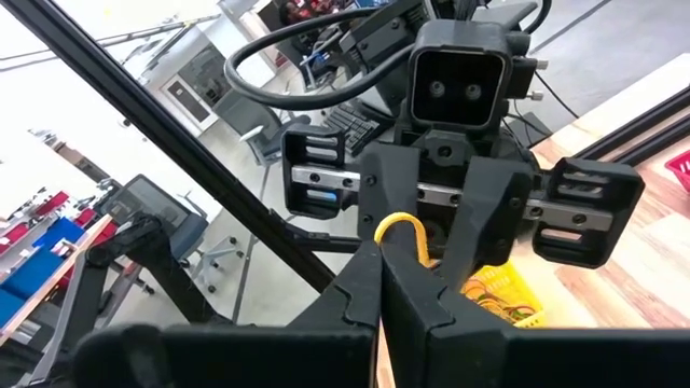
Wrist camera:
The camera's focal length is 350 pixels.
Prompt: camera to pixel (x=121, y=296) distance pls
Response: From the viewpoint of this photo, pixel (x=121, y=296) is 134.3 in away.

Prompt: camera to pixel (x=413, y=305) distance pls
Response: From the viewpoint of this photo, pixel (x=413, y=305) is 2.6 in away.

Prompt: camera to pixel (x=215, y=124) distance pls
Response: From the viewpoint of this photo, pixel (x=215, y=124) is 219.7 in away.

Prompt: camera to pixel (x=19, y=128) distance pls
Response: From the viewpoint of this photo, pixel (x=19, y=128) is 130.6 in away.

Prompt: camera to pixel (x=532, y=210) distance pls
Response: From the viewpoint of this photo, pixel (x=532, y=210) is 7.3 in away.

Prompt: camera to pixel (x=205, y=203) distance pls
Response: From the viewpoint of this photo, pixel (x=205, y=203) is 139.8 in away.

